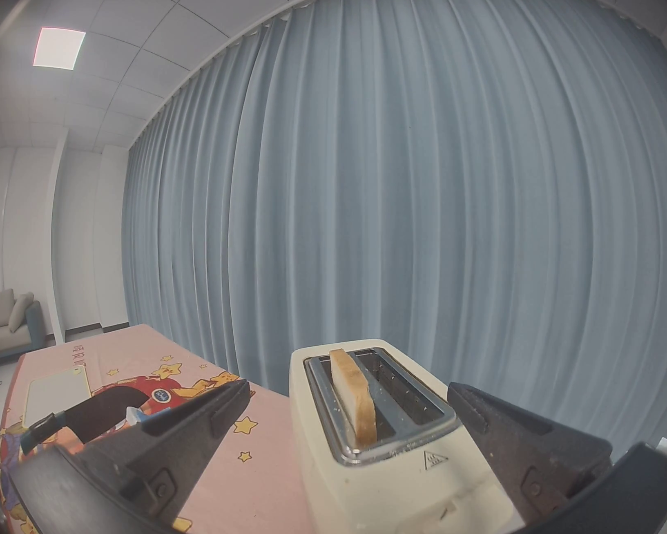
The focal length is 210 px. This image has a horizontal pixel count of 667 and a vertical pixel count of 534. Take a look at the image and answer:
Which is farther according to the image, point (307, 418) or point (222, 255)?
point (222, 255)

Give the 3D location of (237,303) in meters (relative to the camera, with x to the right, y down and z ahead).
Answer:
(-0.520, 0.194, 1.093)

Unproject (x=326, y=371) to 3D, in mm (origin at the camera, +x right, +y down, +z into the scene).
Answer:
(-8, 105, 199)

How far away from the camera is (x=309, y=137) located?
2.902 ft

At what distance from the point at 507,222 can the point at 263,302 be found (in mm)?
1089

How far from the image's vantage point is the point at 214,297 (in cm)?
122.3

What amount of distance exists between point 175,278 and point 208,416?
1.949 m

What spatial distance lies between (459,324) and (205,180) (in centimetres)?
164.3

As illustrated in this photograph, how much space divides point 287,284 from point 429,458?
0.955 m

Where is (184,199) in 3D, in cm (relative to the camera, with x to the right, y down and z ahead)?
(-112.2, -51.3, 138.6)

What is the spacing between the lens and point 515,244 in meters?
0.564

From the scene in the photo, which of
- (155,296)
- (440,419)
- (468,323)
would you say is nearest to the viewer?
(440,419)

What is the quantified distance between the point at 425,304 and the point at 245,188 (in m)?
1.033

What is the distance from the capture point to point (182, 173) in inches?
56.68

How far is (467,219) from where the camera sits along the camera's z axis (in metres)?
0.643

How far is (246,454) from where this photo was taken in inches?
8.77

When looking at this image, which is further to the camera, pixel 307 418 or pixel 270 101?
pixel 270 101

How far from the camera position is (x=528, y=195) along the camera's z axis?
532 millimetres

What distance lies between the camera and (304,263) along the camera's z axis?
0.913m

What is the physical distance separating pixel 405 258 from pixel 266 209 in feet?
2.269

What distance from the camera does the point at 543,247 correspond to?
0.506 m

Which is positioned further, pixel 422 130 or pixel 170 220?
pixel 170 220

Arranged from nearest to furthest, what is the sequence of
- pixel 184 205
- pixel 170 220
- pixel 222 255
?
pixel 222 255
pixel 184 205
pixel 170 220
